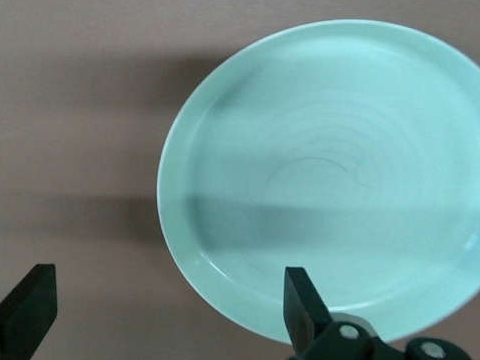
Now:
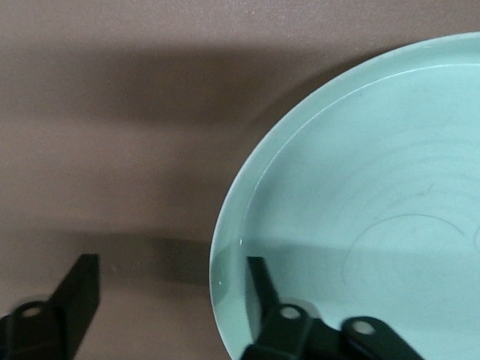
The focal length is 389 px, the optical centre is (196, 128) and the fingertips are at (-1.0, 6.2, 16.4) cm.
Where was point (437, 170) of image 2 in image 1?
[322, 123]
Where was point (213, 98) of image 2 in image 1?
[154, 86]
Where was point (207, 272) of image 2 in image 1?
[159, 222]
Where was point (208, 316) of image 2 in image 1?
[169, 256]
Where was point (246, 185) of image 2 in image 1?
[178, 149]
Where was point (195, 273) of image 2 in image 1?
[154, 224]
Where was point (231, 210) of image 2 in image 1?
[169, 170]
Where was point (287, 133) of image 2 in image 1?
[204, 104]
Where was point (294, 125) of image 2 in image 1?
[208, 97]
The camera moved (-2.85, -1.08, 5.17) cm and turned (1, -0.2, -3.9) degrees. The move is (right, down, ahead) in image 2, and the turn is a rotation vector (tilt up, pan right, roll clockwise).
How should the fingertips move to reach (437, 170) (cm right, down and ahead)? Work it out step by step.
Match in image 1: (322, 123)
Lens distortion: small
Without the rotation = (322, 123) rotated by (-1, 0.2, 3.9) degrees = (323, 138)
Shift in x = 323 - 437 = -114 px
Pixels from centre = 323 - 196 = 127 px
Depth = (focal length * move right - pixels from centre * move ahead) / shift = (389 * (-2.85) - 127 * 5.17) / (-114) = (-1108.65 - 656.59) / (-114) = -1765.24 / (-114) = 15.5 cm
Right of the camera = (x - centre x) * depth / focal length = (437 - 196) * 15.5 / 389 = 9.6 cm
Down from the camera = (y - centre y) * depth / focal length = (170 - 128) * 15.5 / 389 = 1.7 cm
Offset = (right, down, depth) - fingertips = (9.6, 1.7, 15.5) - (-1.0, 6.2, 16.4) = (10.6, -4.5, -0.9) cm
Between the fingers? no
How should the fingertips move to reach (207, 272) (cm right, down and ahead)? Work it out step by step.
Match in image 1: (159, 222)
Lens distortion: small
Without the rotation = (159, 222) rotated by (-1, 0.2, 3.9) degrees = (154, 226)
Shift in x = 154 - 207 = -53 px
Pixels from centre = 154 - 196 = -42 px
Depth = (focal length * move right - pixels from centre * move ahead) / shift = (389 * (-2.85) - (-42) * 5.17) / (-53) = (-1108.65 - (-217.14)) / (-53) = -891.51 / (-53) = 16.8 cm
Right of the camera = (x - centre x) * depth / focal length = (207 - 196) * 16.8 / 389 = 0.5 cm
Down from the camera = (y - centre y) * depth / focal length = (272 - 128) * 16.8 / 389 = 6.2 cm
Offset = (right, down, depth) - fingertips = (0.5, 6.2, 16.8) - (-1.0, 6.2, 16.4) = (1.5, 0.0, 0.4) cm
Between the fingers? yes
